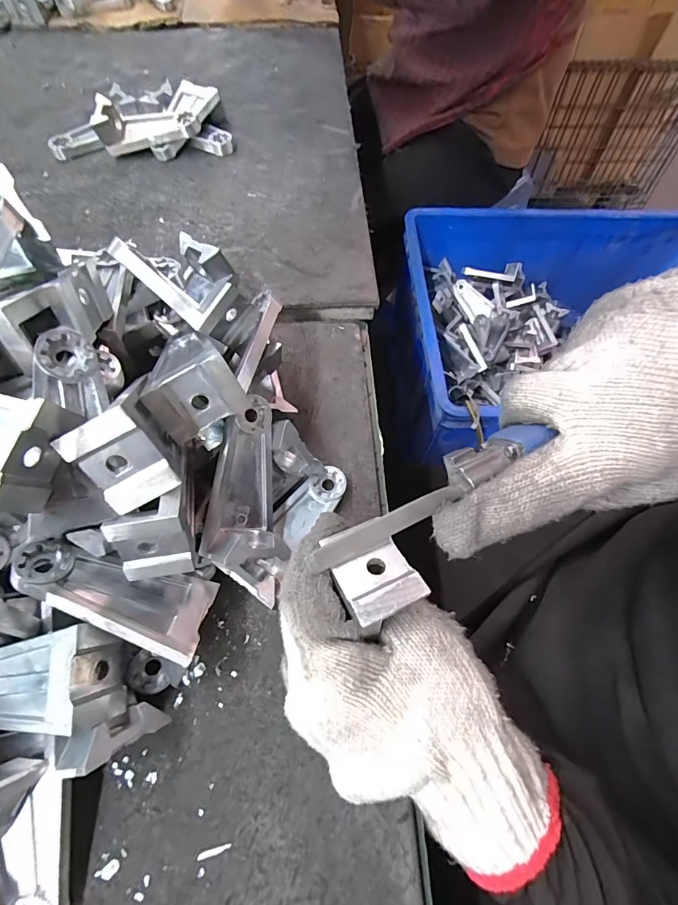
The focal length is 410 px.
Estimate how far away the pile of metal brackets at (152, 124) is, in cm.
42.1
